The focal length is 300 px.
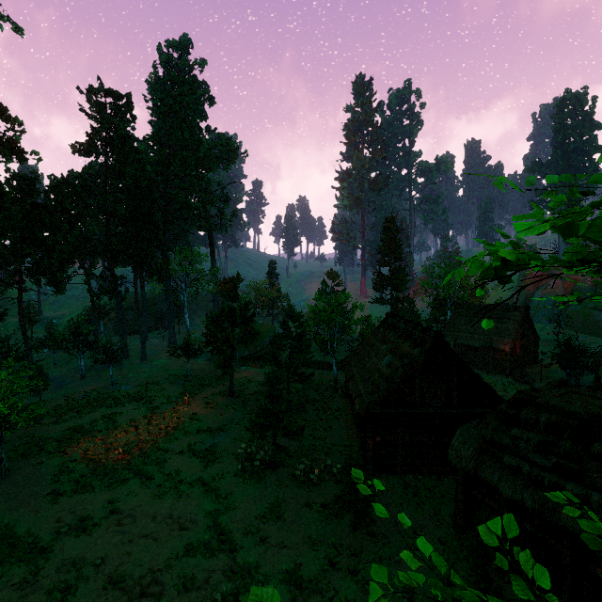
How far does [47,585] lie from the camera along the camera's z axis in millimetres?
11250

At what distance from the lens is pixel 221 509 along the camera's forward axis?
15031 mm

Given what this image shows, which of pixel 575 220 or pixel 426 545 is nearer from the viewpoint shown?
pixel 575 220

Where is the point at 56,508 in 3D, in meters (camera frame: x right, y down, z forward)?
(-12.30, 10.45, 15.16)

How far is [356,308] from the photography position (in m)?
29.0

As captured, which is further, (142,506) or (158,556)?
(142,506)

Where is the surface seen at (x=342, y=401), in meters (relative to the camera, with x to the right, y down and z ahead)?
(3.92, 9.39, 28.20)

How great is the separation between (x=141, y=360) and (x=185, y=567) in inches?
1320

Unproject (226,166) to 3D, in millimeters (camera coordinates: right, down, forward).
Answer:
(-14021, -25132, 56438)

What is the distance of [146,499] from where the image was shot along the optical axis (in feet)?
51.4

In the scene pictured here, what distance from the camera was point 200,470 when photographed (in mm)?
18047

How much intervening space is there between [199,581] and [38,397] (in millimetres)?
31185

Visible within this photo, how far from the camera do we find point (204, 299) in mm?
74812

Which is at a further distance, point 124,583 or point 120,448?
point 120,448

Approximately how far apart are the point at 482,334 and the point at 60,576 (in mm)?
41099

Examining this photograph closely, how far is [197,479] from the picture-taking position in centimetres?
1722

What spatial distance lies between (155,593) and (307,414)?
1510 cm

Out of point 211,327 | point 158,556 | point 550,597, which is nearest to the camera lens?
point 550,597

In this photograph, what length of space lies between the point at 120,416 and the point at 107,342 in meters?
11.6

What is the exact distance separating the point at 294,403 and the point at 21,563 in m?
17.4

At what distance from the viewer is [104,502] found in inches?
610

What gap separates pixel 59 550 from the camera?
12711mm

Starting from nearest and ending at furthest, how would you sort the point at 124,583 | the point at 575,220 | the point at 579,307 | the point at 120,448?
the point at 575,220
the point at 124,583
the point at 120,448
the point at 579,307
